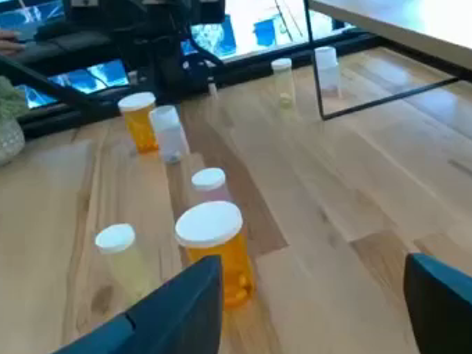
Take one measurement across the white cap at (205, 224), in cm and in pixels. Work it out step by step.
Physical size ~ 4.4 cm
Edges: (176, 232), (241, 216)
Apparent size = sqrt((241 - 176)**2 + (232 - 216)**2) = 67 px
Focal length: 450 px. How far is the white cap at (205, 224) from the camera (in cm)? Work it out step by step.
Depth = focal length * physical size / apparent size = 450 * 4.4 / 67 = 29.6 cm
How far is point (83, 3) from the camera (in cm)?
49.7
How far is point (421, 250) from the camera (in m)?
0.337
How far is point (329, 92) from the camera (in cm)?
62.7
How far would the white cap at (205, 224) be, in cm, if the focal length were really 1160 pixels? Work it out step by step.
Depth = focal length * physical size / apparent size = 1160 * 4.4 / 67 = 76.2 cm
